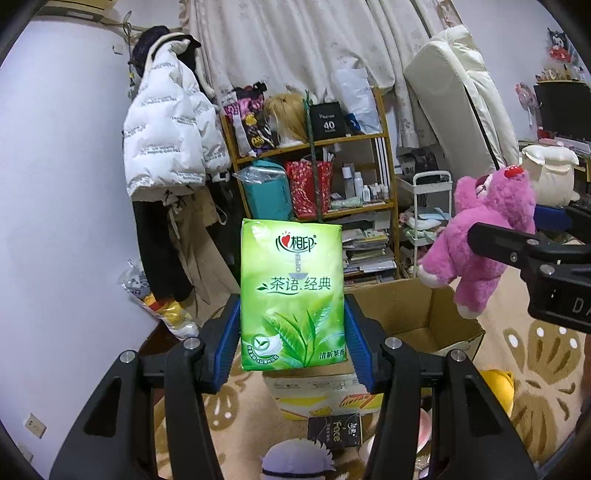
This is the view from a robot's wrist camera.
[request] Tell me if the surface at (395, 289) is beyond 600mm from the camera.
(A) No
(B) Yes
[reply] (A) No
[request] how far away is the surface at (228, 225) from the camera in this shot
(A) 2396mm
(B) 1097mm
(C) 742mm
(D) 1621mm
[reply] (B) 1097mm
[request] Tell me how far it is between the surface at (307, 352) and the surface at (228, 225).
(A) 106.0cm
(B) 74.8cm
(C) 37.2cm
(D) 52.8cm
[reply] (A) 106.0cm
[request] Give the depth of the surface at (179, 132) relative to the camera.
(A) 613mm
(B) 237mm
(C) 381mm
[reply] (A) 613mm
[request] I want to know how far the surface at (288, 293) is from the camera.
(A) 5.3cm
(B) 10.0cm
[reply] (B) 10.0cm
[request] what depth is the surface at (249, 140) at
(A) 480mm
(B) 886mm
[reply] (B) 886mm
